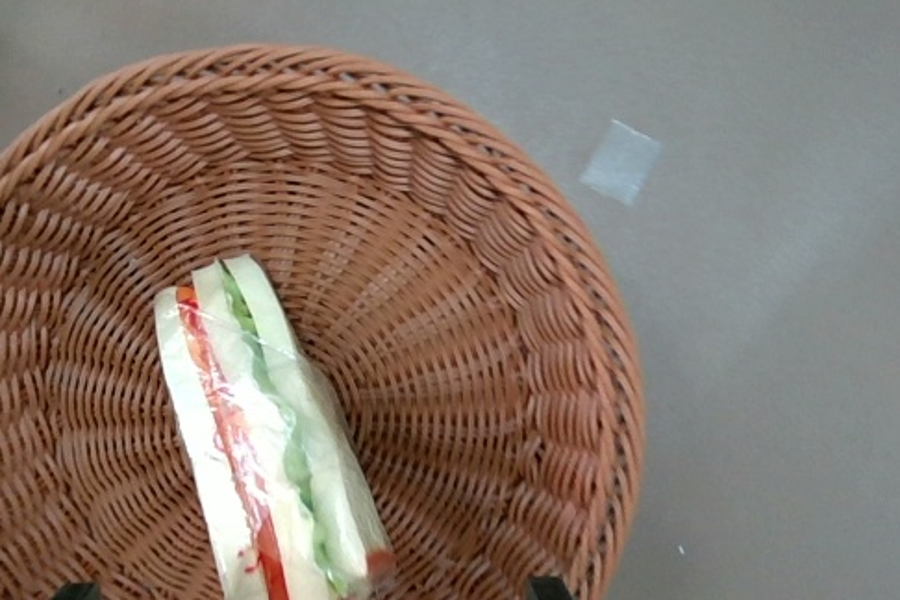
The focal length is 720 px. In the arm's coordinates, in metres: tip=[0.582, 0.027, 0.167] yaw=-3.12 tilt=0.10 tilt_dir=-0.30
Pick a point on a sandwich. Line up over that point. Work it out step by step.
Sandwich: pixel (269, 469)
Where the gripper would land: (352, 438)
Offset right in the picture ≈ -0.026 m
Offset up in the picture ≈ -0.005 m
Picture right, in the arm's axes = (cos(yaw), sin(yaw)) = (cos(-3.12), sin(-3.12)) = (-1.000, -0.022)
Picture up, in the arm's axes = (-sin(yaw), cos(yaw)) = (0.022, -1.000)
Move = offset right * picture right + offset up * picture up = -0.026 * (-1.000, -0.022) + (-0.005) * (0.022, -1.000) = (0.026, 0.006) m
New position = tip + move = (0.582, 0.027) + (0.026, 0.006) = (0.608, 0.033) m
Distance to move = sqrt(0.026^2 + 0.006^2) = 0.027 m
Already lined up (within 0.02 m)? 0.027 >= 0.02, so no
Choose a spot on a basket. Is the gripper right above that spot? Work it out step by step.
Basket: pixel (506, 243)
Where the gripper would land: (352, 438)
Offset right in the picture ≈ 0.057 m
Offset up in the picture ≈ 0.068 m
Picture right, in the arm's axes = (cos(yaw), sin(yaw)) = (cos(-3.12), sin(-3.12)) = (-1.000, -0.022)
Picture up, in the arm's axes = (-sin(yaw), cos(yaw)) = (0.022, -1.000)
Move = offset right * picture right + offset up * picture up = 0.057 * (-1.000, -0.022) + 0.068 * (0.022, -1.000) = (-0.056, -0.069) m
New position = tip + move = (0.582, 0.027) + (-0.056, -0.069) = (0.526, -0.042) m
Distance to move = sqrt((-0.056)^2 + (-0.069)^2) = 0.089 m
Lined up (within 0.02 m)? 0.089 >= 0.02, so no
